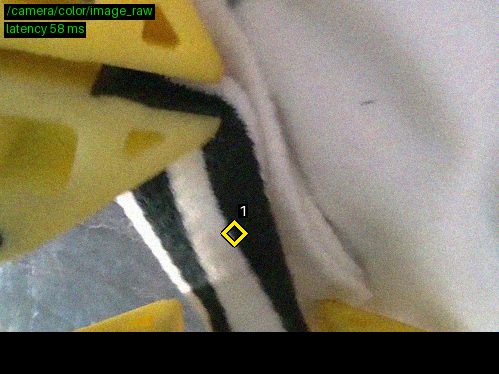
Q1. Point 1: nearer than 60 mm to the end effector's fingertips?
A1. Yes

